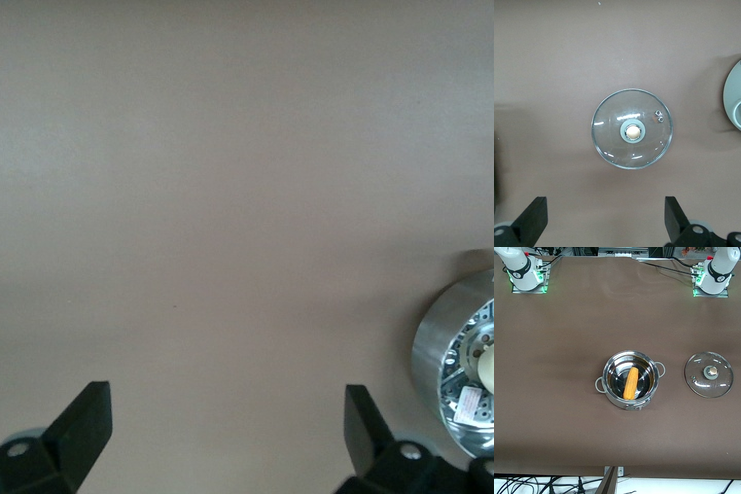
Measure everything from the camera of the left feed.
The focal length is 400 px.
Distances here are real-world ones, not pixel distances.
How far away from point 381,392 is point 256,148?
1.198ft

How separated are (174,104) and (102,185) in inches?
5.08

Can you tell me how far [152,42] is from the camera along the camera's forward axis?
1.498 ft

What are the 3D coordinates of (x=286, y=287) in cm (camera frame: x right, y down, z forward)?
(5.1, 5.2, 50.8)

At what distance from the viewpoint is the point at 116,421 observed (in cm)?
53.1

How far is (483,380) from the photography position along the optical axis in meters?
0.510

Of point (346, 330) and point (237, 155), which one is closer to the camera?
point (237, 155)

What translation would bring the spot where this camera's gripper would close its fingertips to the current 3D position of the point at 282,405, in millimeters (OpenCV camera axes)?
(54, 153, 371)

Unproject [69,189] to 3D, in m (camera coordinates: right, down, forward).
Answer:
(-0.212, -0.068, 0.480)

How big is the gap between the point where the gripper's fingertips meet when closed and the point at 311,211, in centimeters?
35.6

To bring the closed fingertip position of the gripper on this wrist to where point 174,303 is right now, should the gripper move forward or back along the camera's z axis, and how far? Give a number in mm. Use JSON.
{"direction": "forward", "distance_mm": 343}

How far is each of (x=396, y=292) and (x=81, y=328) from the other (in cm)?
40.7

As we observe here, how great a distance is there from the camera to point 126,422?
53.2 centimetres

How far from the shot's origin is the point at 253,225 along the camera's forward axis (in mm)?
493

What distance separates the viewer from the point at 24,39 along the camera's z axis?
17.82 inches

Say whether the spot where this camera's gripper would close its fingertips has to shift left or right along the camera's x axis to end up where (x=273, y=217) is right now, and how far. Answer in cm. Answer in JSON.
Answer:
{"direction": "right", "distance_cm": 3.9}

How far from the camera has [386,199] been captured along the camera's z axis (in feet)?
1.618

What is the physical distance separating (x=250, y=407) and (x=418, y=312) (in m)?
0.258

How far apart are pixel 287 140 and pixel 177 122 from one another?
0.434 feet

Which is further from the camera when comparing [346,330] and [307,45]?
[346,330]

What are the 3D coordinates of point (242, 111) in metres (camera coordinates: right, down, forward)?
(-0.005, -0.160, 0.471)

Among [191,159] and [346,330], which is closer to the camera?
[191,159]

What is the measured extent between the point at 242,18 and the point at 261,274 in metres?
0.302

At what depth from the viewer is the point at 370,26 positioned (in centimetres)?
46.0

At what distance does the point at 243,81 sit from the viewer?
1.529 ft
